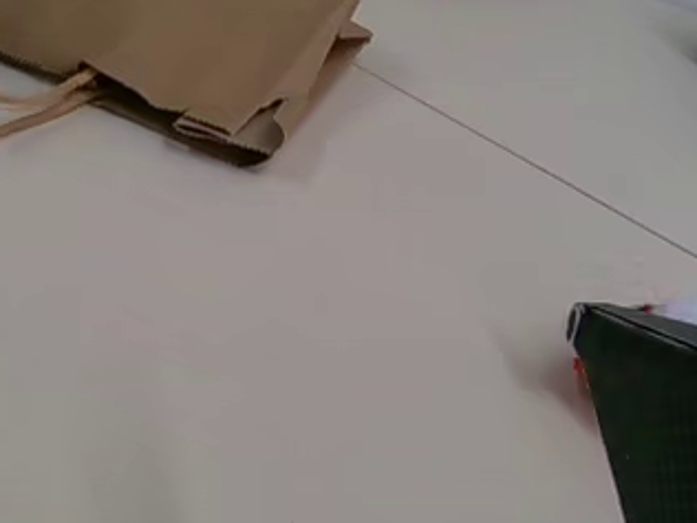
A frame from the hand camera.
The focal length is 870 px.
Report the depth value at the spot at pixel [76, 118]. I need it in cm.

Approximately 29.7 centimetres.

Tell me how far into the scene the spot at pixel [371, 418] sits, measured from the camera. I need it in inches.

Approximately 8.6 inches.

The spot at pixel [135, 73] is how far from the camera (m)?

Approximately 0.302 metres.

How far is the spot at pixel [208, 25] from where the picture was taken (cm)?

Approximately 32.6 centimetres.

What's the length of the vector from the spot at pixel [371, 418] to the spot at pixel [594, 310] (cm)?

Approximately 12.2 centimetres.

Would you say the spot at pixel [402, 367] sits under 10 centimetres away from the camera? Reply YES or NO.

NO.

